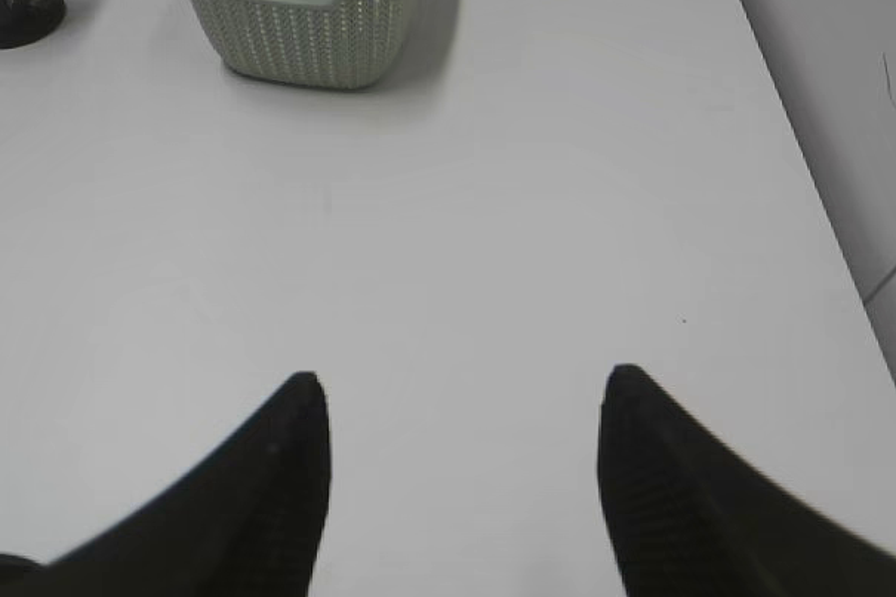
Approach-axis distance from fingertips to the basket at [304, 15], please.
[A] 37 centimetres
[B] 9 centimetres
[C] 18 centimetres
A
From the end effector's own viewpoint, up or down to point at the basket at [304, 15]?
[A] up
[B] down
A
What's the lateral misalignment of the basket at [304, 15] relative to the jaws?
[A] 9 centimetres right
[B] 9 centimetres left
B
